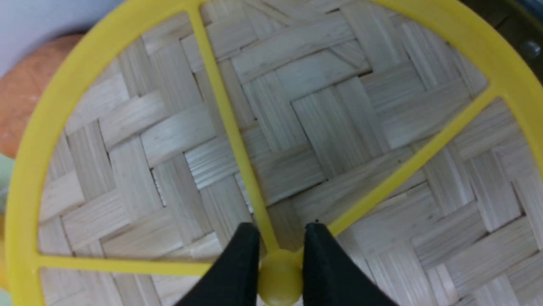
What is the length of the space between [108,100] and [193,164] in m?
0.037

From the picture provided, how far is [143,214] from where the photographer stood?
12.3 cm

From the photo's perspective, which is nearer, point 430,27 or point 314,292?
point 314,292

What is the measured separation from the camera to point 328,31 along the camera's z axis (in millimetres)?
128

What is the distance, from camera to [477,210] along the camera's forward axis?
0.399 feet

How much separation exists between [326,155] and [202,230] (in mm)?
46

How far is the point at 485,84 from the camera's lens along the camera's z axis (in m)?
0.127

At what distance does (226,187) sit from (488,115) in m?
0.088

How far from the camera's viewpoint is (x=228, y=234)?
4.79 inches

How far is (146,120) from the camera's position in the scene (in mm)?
125

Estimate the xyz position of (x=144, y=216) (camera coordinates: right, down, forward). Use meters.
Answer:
(-0.041, 0.019, 0.123)

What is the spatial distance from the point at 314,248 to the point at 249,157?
0.119 feet

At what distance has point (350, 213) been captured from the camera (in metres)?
0.119

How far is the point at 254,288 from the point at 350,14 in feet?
0.307

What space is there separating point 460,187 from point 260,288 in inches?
2.75

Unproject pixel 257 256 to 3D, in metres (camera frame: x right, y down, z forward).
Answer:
(-0.004, 0.026, 0.102)

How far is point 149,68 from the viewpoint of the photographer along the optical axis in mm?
128

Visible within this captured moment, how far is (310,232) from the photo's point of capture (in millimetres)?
109

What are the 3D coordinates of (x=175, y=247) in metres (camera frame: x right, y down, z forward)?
(-0.031, 0.029, 0.122)
